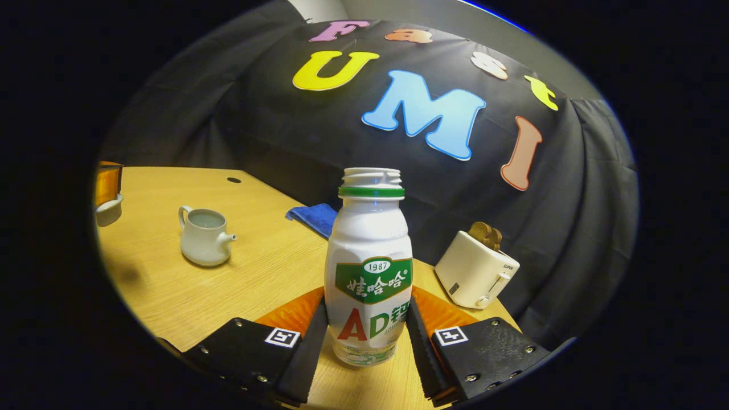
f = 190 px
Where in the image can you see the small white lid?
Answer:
no small white lid in view
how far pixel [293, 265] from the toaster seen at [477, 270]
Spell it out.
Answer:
thirty-five centimetres
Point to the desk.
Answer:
[256, 267]
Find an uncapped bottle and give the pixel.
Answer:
[369, 267]
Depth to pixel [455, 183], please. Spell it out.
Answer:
forty-eight centimetres
